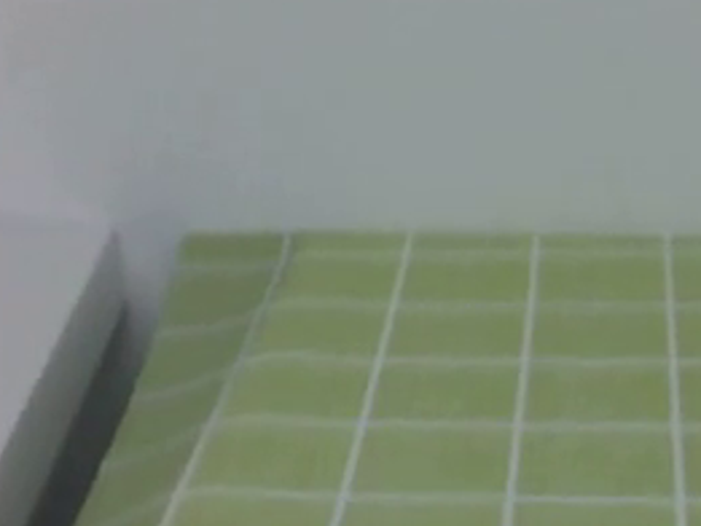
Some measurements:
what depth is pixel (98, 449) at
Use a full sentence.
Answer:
In camera coordinates, pixel (98, 449) has a depth of 0.599 m.
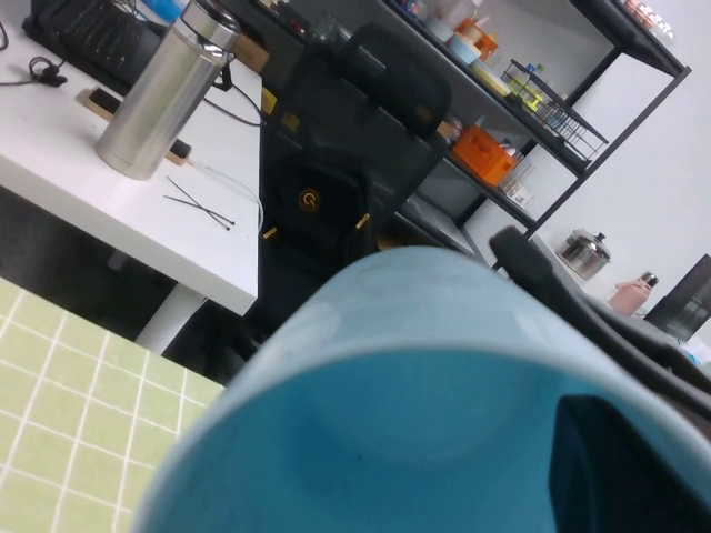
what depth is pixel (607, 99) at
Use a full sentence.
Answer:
In camera coordinates, pixel (607, 99) has a depth of 2.753 m.
